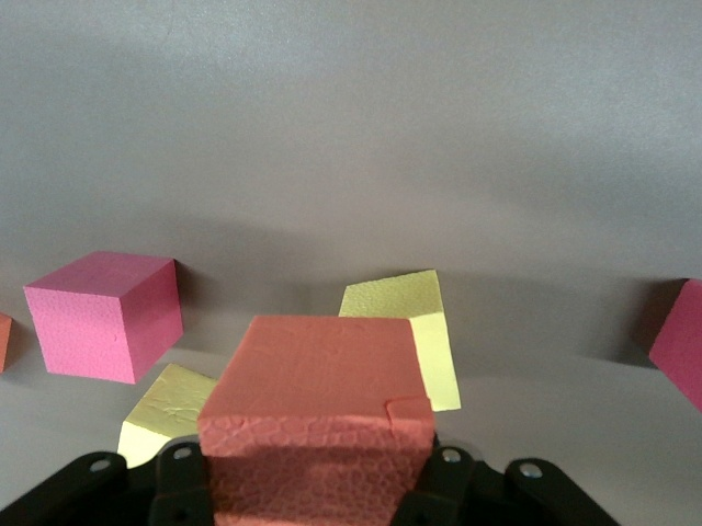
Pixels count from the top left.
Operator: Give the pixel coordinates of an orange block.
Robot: (317, 411)
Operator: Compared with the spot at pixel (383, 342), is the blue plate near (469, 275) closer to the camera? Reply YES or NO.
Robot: There isn't a blue plate in this view.
